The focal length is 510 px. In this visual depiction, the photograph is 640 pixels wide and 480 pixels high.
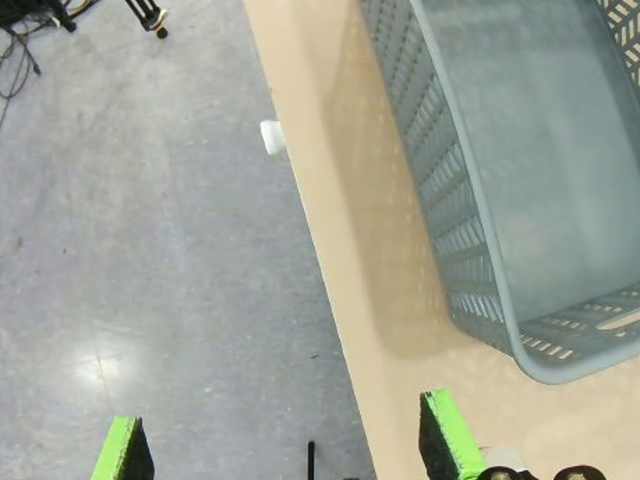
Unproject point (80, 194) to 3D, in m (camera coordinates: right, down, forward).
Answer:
(-0.627, -0.124, 1.218)

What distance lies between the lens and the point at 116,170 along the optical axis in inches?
48.21

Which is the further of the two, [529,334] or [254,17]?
[254,17]

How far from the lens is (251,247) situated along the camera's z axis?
120.5 centimetres

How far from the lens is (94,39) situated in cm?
126.6

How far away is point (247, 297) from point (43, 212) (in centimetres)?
60.6

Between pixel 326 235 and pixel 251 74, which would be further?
pixel 251 74

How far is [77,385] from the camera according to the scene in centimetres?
116.6

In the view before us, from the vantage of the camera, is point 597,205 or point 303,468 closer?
point 597,205

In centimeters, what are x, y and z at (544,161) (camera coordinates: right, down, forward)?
(15.8, -5.6, 32.9)

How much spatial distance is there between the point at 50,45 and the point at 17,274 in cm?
67.6

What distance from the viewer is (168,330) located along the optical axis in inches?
46.58

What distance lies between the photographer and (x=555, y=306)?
31.8 cm

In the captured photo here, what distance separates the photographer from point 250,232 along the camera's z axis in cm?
120.9

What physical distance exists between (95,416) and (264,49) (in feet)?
3.746

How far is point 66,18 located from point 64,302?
0.790m

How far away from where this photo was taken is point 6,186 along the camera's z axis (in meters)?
1.221

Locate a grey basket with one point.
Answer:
(434, 203)
